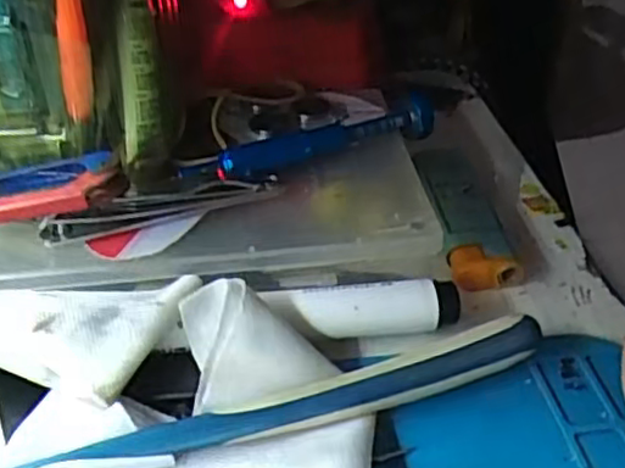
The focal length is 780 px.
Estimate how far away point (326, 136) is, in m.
0.26
